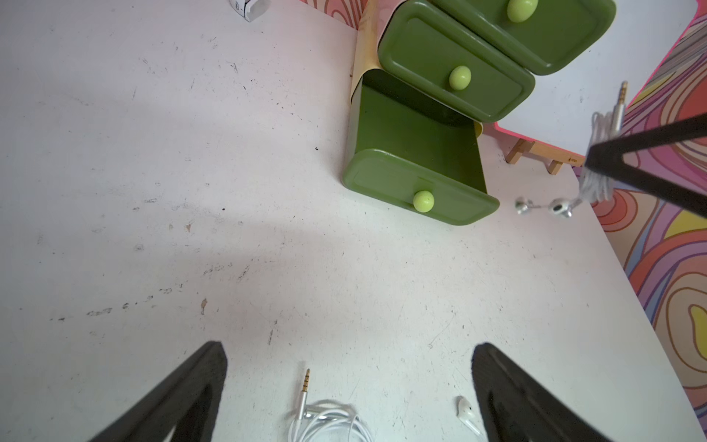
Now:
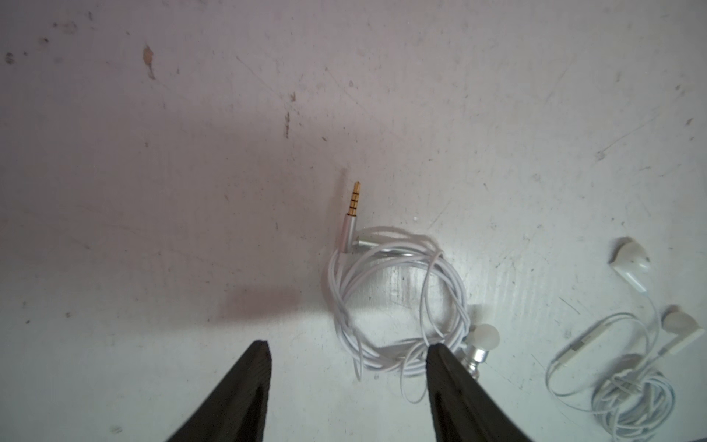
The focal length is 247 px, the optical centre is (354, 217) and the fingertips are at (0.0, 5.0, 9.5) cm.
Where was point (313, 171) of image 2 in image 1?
[281, 364]
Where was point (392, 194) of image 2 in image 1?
[327, 376]
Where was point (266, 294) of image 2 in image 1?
out of view
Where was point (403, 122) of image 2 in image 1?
[331, 332]
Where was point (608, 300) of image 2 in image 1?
out of view
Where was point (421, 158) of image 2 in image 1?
[342, 352]
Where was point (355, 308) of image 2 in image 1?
out of view
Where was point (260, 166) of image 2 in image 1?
[251, 362]
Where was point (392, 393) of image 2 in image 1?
out of view
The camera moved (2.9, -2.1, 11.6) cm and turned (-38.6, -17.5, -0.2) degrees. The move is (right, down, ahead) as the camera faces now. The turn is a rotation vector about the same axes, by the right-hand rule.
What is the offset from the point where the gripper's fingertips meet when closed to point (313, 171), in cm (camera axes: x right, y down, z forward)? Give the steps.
In image 1: (281, 364)
Lens distortion: small
Corrected for the turn = (281, 364) rotated by (38.6, 17.5, 0.2) degrees = (365, 180)
Shift in x = 365 - 313 = 52 px
Pixels from centre = 365 - 354 = 11 px
Depth = (focal length * move right - pixels from centre * move ahead) / shift = (247 * 2.9 - 11 * 11.6) / 52 = (716.3 - 127.6) / 52 = 588.7 / 52 = 11.3 cm
Right of the camera = (x - centre x) * depth / focal length = (313 - 354) * 11.3 / 247 = -1.9 cm
Down from the camera = (y - centre y) * depth / focal length = (171 - 217) * 11.3 / 247 = -2.1 cm
From the fingertips = (right, down, depth) - fingertips = (-1.9, -2.1, 11.3) - (0.0, 5.0, 9.5) = (-1.9, -7.1, 1.8) cm
Would the fingertips close on that exact spot? no
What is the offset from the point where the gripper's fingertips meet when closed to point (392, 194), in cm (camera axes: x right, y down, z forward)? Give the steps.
In image 1: (327, 376)
Lens distortion: small, but non-square pixels can throw off triangulation
Depth ~ 12.0 cm
Right of the camera = (x - centre x) * depth / focal length = (392 - 354) * 12.0 / 247 = 1.8 cm
Down from the camera = (y - centre y) * depth / focal length = (194 - 217) * 12.0 / 247 = -1.1 cm
From the fingertips = (right, down, depth) - fingertips = (1.8, -1.1, 12.0) - (0.0, 5.0, 9.5) = (1.8, -6.1, 2.5) cm
Would the fingertips close on that exact spot? no
